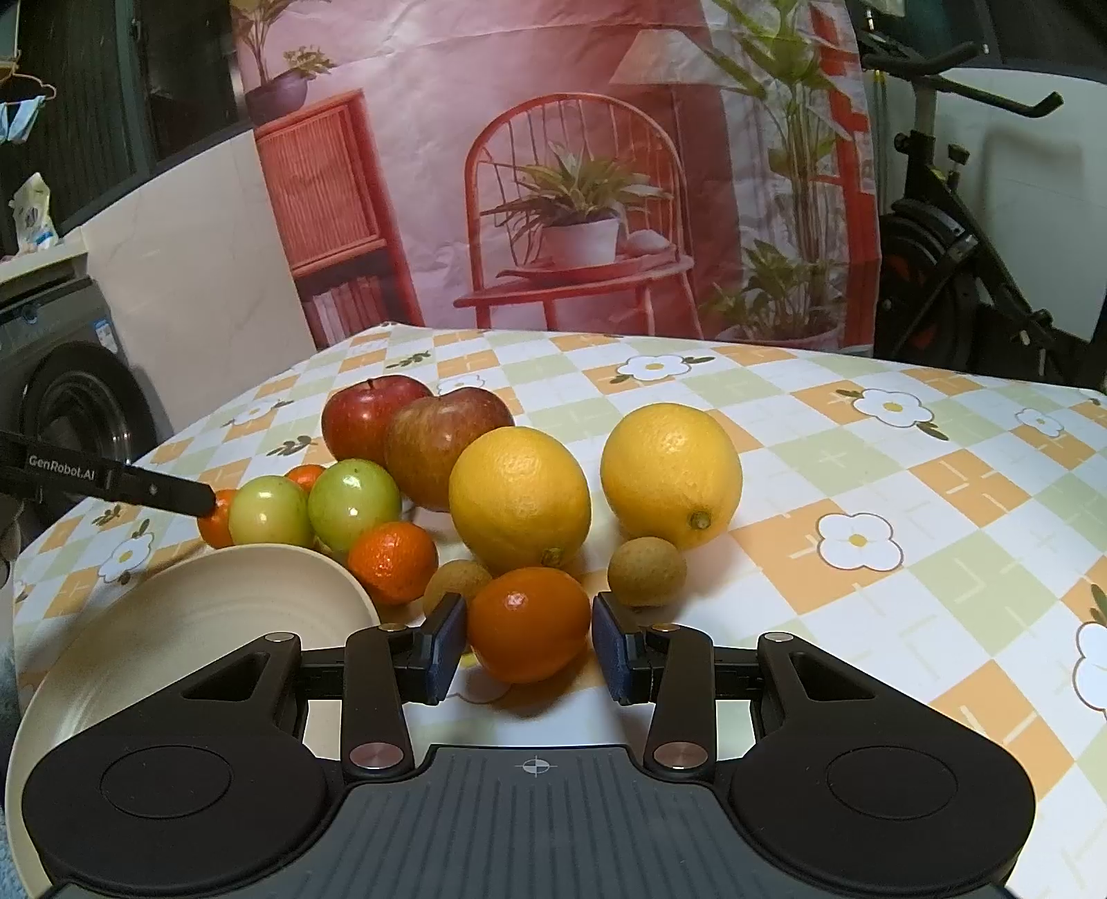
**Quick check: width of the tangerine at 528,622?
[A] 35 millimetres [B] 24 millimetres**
A

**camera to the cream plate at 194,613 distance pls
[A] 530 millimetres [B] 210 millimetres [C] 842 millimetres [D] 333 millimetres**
B

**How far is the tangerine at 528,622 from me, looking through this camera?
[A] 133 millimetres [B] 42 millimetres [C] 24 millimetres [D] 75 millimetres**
A

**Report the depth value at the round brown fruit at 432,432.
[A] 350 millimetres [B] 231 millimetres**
B

